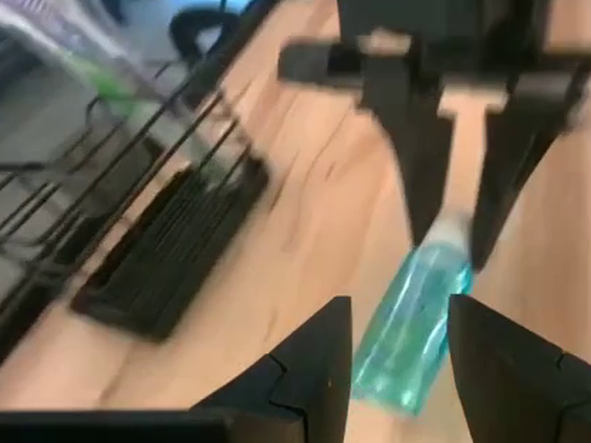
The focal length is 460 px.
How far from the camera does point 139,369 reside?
0.292 meters

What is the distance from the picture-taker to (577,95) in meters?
0.155

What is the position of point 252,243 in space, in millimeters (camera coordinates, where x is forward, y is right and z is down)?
(328, -29, 15)

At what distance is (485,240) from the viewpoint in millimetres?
188

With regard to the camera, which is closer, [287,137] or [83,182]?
[83,182]

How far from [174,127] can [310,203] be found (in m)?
0.103

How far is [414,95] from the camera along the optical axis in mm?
192

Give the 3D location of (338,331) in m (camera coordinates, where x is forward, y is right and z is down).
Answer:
(0.083, 0.008, 0.020)

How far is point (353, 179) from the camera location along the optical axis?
13.12 inches

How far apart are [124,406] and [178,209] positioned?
14.1 cm

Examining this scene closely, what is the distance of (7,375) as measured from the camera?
1.084 feet

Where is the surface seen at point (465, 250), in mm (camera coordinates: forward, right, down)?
(191, 74, 13)

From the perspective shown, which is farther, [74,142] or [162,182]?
[162,182]

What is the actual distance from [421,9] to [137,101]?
223 millimetres

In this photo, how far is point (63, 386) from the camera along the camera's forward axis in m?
0.305

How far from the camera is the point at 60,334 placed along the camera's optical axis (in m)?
0.337

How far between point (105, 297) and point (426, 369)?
0.615 feet

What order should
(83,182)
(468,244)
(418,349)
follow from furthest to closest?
(83,182), (468,244), (418,349)

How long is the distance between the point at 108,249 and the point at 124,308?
0.296ft

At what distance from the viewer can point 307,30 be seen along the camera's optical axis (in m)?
0.520

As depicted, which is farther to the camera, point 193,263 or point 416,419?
point 193,263

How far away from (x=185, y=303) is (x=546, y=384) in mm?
270

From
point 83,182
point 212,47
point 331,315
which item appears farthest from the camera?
point 212,47
